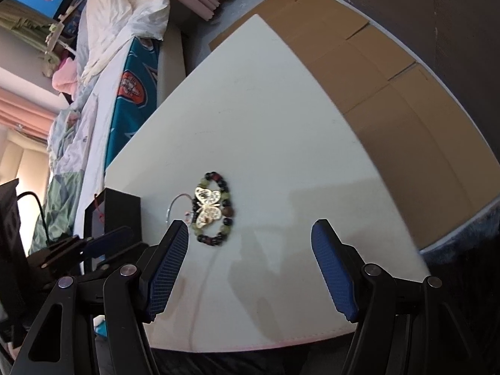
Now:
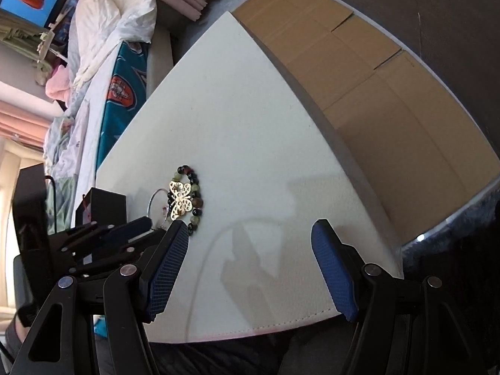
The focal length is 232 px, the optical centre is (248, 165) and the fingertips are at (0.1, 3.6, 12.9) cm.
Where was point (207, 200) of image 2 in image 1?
[239, 209]
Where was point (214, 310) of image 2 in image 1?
[225, 321]
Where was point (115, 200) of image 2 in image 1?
[128, 201]
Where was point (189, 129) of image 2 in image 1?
[217, 133]
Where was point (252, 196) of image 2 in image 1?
[289, 206]
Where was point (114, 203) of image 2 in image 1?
[127, 204]
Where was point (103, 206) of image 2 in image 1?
[117, 207]
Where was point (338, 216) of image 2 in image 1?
[371, 224]
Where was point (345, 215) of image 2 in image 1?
[379, 224]
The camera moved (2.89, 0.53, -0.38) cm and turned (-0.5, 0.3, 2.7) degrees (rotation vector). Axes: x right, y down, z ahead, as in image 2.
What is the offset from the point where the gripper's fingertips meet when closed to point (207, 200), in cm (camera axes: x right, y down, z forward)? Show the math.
Match in image 1: (239, 209)
Lens distortion: small
With the camera's turn undone = (239, 209) rotated by (0.5, -0.3, -2.7) degrees = (240, 207)
Parallax in x = 240 − 207 = 33 px
Pixels from centre = 240 − 248 = -8 px
Depth = (focal length × move right − pixels from centre × move ahead) ÷ parallax = (232 × 2.89 − (-8) × (-0.38)) ÷ 33 = (670.48 − 3.04) ÷ 33 = 667.44 ÷ 33 = 20.2 cm
Right of the camera = (x − centre x) × depth ÷ focal length = (207 − 248) × 20.2 ÷ 232 = -3.6 cm
Down from the camera = (y − centre y) × depth ÷ focal length = (200 − 165) × 20.2 ÷ 232 = 3.0 cm
From the fingertips = (right, down, depth) − fingertips = (-3.6, 3.0, 20.2) − (0.1, 3.6, 12.9) = (-3.7, -0.6, 7.3) cm
Is that point where the fingertips would close? no
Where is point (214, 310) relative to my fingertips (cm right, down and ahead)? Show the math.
Match in image 1: (225, 321)
Lens distortion: too large to triangulate
Estimated depth ≈ 16.1 cm
Right of the camera ≈ -2.7 cm
Down from the camera ≈ 11.9 cm
From the fingertips = (right, down, depth) − fingertips = (-2.7, 11.9, 16.1) − (0.1, 3.6, 12.9) = (-2.8, 8.3, 3.2) cm
Is that point where the fingertips would close? no
